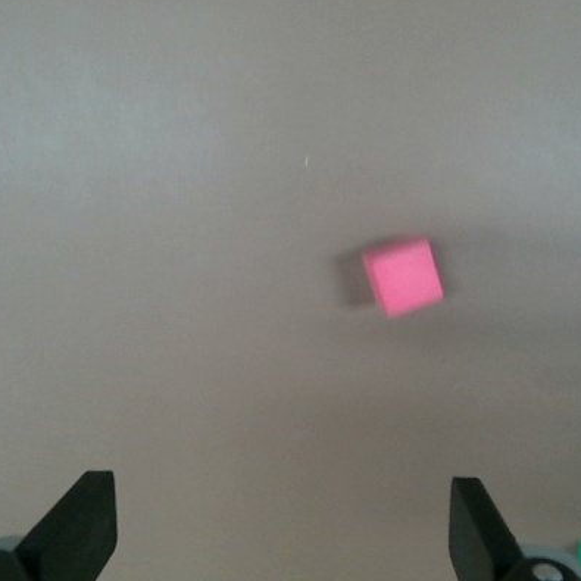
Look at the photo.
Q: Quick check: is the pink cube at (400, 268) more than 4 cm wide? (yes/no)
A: yes
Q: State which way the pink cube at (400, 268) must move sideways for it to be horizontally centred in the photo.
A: left
